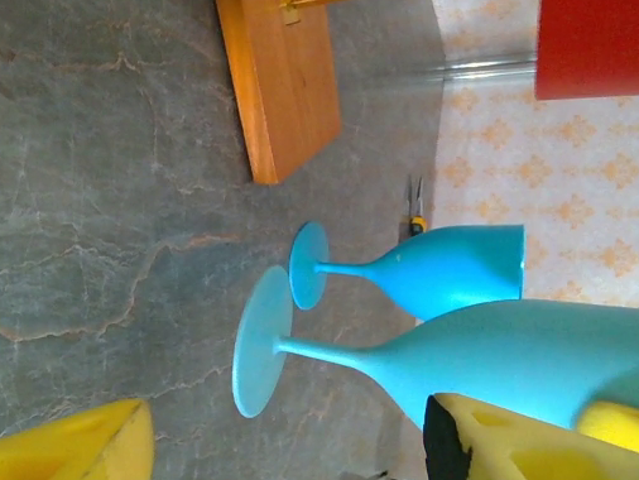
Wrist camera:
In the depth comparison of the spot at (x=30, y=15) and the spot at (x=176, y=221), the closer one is the spot at (x=30, y=15).
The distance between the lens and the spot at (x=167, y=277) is 26.4 cm.
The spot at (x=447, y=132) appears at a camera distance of 94.5 cm.
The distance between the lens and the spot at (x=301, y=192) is 40.5 cm.
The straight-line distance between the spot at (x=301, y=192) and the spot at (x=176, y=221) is 15.4 cm.
